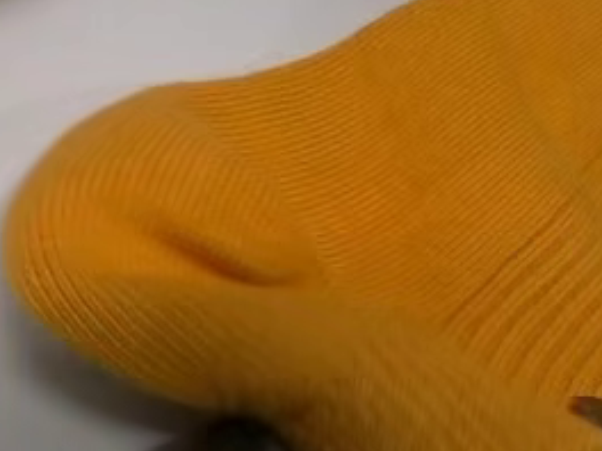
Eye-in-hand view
farther target (the spot at pixel (39,354), the spot at pixel (518,215)): spot at pixel (518,215)
the spot at pixel (30,445) depth value (cm): 9
the spot at pixel (578,322) / the spot at pixel (518,215) distance (cm): 2
the spot at pixel (477,299) z distance from camera (cm): 11
farthest of the spot at pixel (106,203) and the spot at pixel (578,322): spot at pixel (578,322)
estimated depth of the spot at pixel (210,212) (cm): 10
